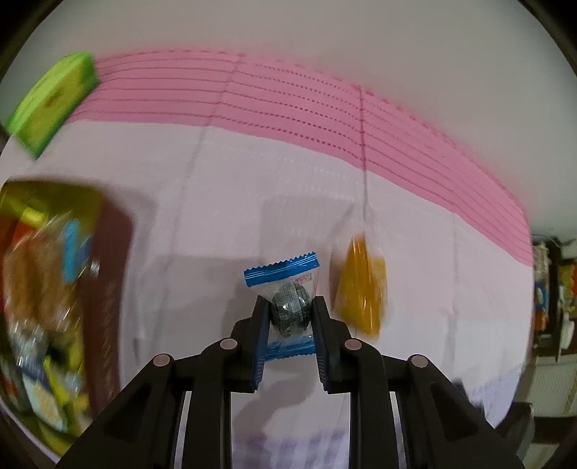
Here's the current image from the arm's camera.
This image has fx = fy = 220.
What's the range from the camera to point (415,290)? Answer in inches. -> approx. 7.5 in
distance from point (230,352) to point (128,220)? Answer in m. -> approx. 0.136 m
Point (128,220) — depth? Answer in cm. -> approx. 13.8 cm
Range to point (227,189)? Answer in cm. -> approx. 16.5 cm
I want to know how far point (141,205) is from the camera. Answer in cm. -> approx. 14.6 cm
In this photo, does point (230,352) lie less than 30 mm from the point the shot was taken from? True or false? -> false
